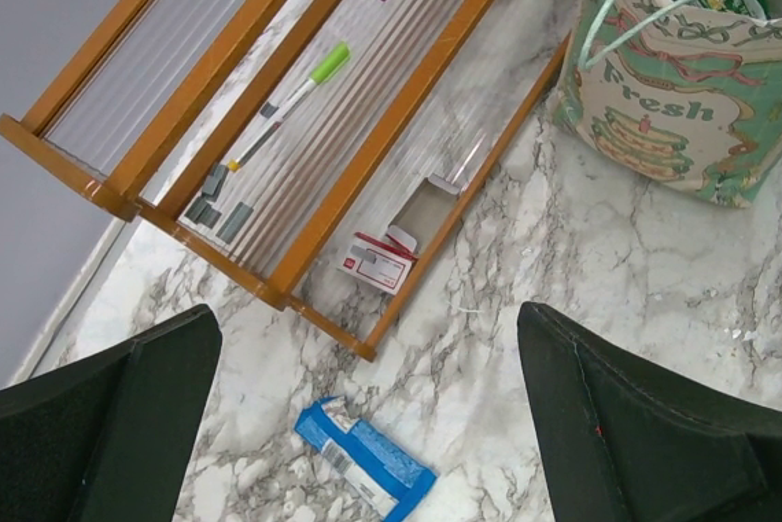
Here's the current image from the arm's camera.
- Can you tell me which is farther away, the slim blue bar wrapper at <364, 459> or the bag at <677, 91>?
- the slim blue bar wrapper
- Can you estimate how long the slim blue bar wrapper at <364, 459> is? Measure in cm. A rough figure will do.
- ~13 cm
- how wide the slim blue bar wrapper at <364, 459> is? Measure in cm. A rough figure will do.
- ~5 cm
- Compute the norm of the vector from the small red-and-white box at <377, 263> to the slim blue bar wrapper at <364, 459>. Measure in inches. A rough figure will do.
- ~7 in
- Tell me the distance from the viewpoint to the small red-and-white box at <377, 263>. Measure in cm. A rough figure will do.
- ~53 cm
